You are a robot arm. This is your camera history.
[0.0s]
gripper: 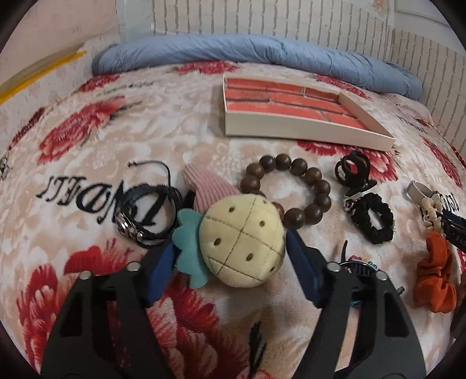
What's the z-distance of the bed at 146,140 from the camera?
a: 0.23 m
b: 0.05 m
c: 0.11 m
a
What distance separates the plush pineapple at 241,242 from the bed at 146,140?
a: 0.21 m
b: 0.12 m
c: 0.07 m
a
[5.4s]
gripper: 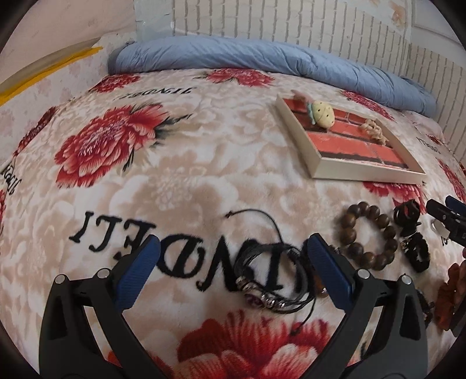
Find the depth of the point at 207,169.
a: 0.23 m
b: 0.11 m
a
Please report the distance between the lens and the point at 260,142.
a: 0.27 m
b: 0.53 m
a
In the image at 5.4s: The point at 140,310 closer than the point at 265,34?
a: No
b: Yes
b
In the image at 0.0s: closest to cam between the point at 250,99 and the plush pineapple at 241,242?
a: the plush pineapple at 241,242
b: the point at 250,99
a
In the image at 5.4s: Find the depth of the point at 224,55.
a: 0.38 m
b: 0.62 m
b
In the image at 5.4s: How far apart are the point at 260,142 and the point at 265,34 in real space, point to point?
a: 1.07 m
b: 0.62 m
a
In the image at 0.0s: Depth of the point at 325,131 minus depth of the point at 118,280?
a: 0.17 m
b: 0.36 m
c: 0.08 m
a
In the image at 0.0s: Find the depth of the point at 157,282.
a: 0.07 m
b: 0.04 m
a
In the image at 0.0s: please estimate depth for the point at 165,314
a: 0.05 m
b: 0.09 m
b
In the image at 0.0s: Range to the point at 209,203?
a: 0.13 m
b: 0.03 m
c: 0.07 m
a
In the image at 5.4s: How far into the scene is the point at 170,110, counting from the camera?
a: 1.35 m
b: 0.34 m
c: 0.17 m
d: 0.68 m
b
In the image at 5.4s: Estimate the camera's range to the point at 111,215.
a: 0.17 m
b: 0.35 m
a
